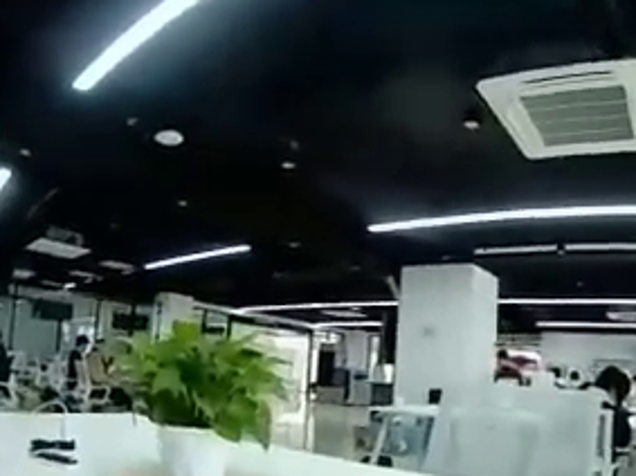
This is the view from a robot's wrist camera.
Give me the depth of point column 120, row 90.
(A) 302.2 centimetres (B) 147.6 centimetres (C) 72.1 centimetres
(A)

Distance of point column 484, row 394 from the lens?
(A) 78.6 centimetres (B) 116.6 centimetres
(B)

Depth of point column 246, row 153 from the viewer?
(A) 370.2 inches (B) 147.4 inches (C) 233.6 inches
(B)

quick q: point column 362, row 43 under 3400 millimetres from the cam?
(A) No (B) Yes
(B)

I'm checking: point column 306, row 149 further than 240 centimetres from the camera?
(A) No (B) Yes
(B)

